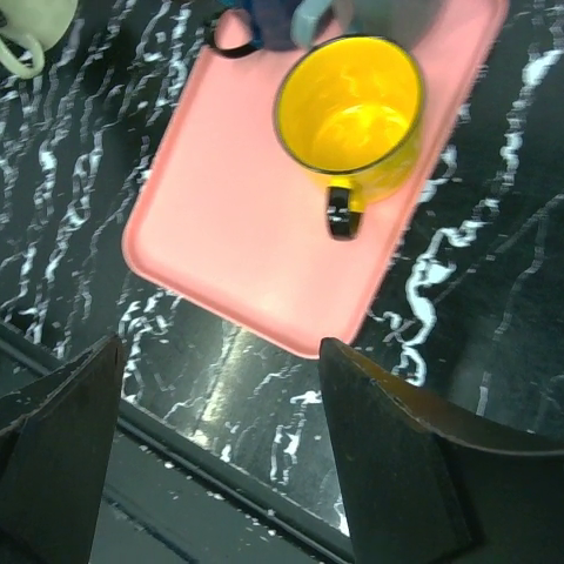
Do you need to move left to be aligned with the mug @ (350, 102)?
No
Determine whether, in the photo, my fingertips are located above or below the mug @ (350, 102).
Below
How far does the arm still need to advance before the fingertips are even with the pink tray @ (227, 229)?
~0.21 m
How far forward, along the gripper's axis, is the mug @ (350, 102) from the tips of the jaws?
~0.24 m
